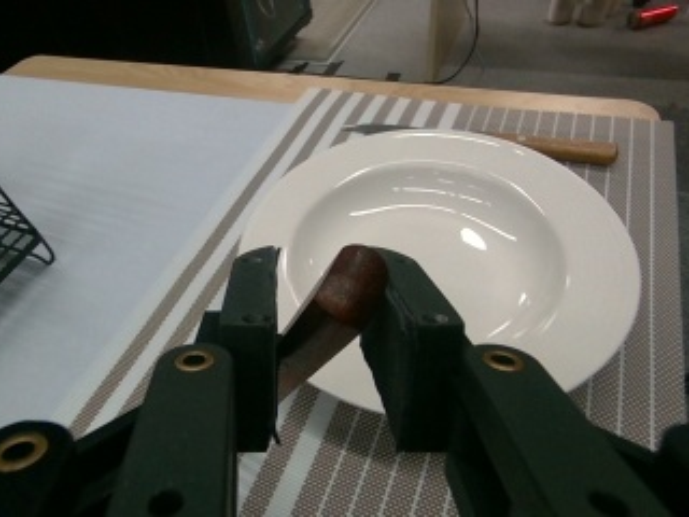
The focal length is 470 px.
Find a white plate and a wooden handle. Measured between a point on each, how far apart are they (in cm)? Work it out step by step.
White plate: at (446, 197), depth ≈ 31.4 cm
Wooden handle: at (584, 151), depth ≈ 32.9 cm
Gap across the image ≈ 10.9 cm
Depth gap = 32.9 - 31.4 = 1.5 cm
Distance = sqrt(gap across the image^2 + depth gap^2) = sqrt(10.9^2 + 1.5^2) = 11.0 cm
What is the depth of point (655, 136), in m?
0.344
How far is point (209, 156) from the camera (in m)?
0.418
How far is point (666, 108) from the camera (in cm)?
143.9
